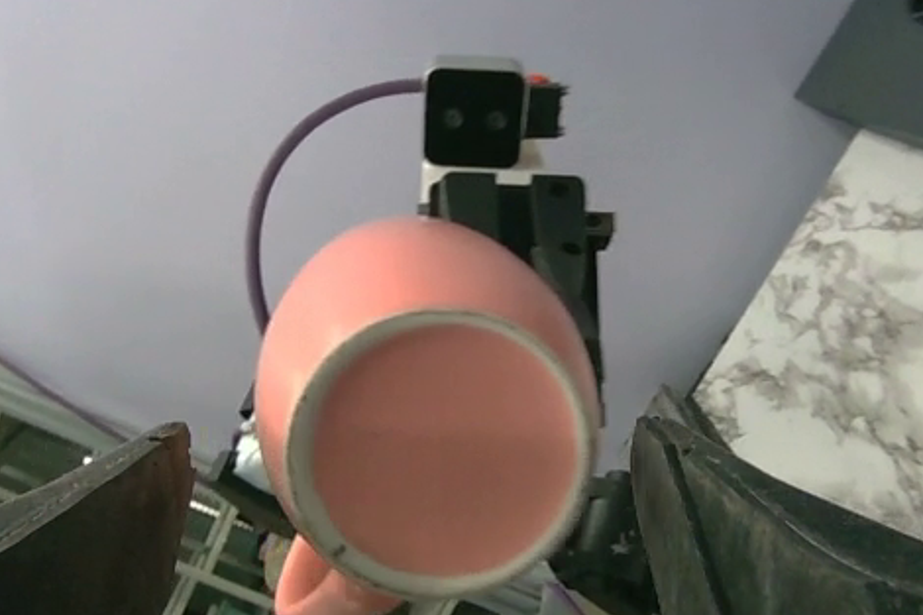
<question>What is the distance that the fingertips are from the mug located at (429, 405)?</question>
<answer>1.3 centimetres</answer>
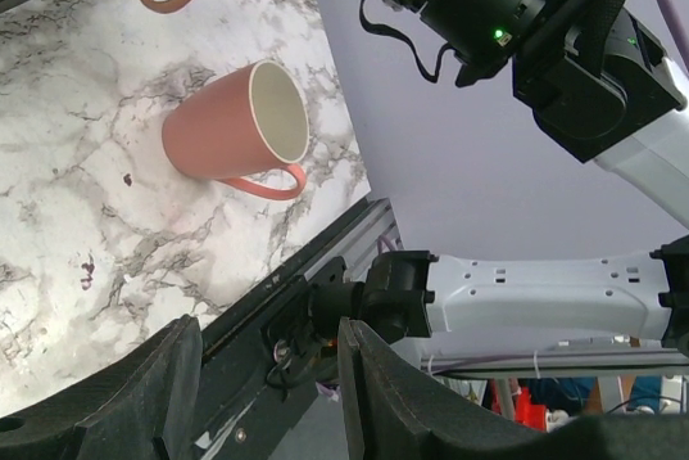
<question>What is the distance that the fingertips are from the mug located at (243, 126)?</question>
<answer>25.2 centimetres</answer>
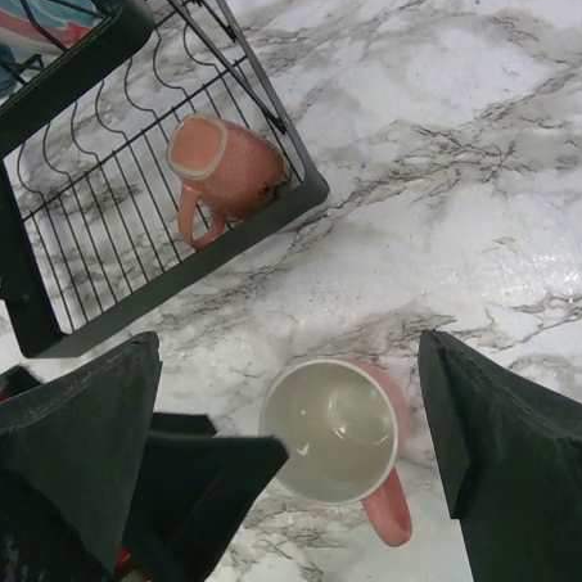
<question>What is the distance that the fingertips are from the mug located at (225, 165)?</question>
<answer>20.6 centimetres</answer>
